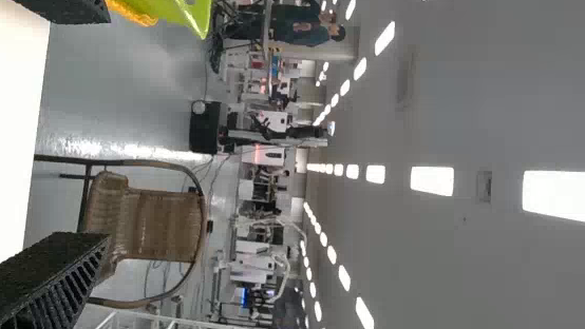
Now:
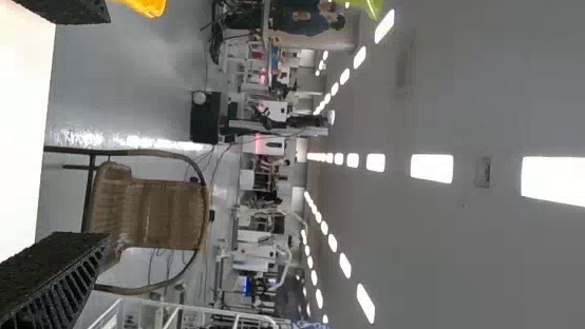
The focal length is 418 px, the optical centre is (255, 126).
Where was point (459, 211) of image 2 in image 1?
[460, 224]
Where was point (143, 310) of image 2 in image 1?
[137, 323]
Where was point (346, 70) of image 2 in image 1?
[347, 81]
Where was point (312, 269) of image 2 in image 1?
[310, 281]
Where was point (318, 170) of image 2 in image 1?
[317, 181]
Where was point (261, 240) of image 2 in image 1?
[259, 252]
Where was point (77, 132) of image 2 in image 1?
[74, 141]
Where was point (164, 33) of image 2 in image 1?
[164, 42]
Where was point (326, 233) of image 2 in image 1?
[326, 245]
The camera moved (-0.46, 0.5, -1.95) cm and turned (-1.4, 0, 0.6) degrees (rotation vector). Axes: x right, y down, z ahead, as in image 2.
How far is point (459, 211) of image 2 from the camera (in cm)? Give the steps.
Same point in image 1: (460, 224)
Lens distortion: small
Without the rotation = (460, 224) rotated by (1.4, 0, -0.6) degrees = (460, 211)
Shift in x = 460 - 459 = 1 px, too small to triangulate
Estimated depth ≈ 378.5 cm
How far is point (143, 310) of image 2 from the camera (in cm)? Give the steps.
Same point in image 1: (137, 323)
Lens distortion: small
Without the rotation = (137, 323) rotated by (1.4, 0, -0.6) degrees = (140, 312)
Shift in x = 140 - 143 = -3 px, too small to triangulate
Estimated depth ≈ 344.4 cm
